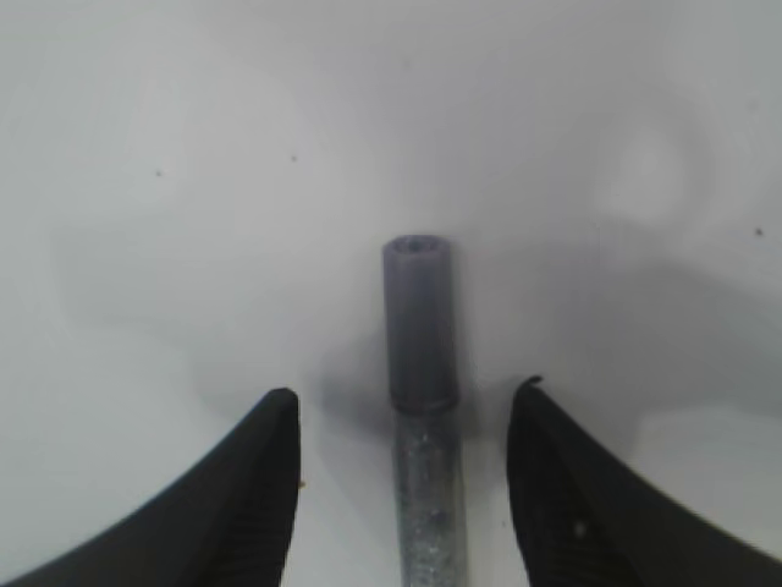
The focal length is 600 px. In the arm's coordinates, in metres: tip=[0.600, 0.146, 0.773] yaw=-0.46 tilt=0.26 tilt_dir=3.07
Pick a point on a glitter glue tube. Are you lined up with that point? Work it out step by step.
Glitter glue tube: pixel (422, 405)
Where the gripper would land: (402, 432)
Offset right in the picture ≈ 0.005 m
Offset up in the picture ≈ 0.010 m
Picture right, in the arm's axes = (cos(yaw), sin(yaw)) = (cos(-0.46), sin(-0.46)) = (0.896, -0.444)
Picture up, in the arm's axes = (-sin(yaw), cos(yaw)) = (0.444, 0.896)
Move = offset right × picture right + offset up × picture up = 0.005 × (0.896, -0.444) + 0.010 × (0.444, 0.896) = (0.009, 0.007) m
Target = tip + move = (0.600, 0.146) + (0.009, 0.007) = (0.609, 0.153) m
Distance to move = √(0.009² + 0.007²) = 0.011 m
Lined up (within 0.02 m)? 0.011 < 0.02, so yes
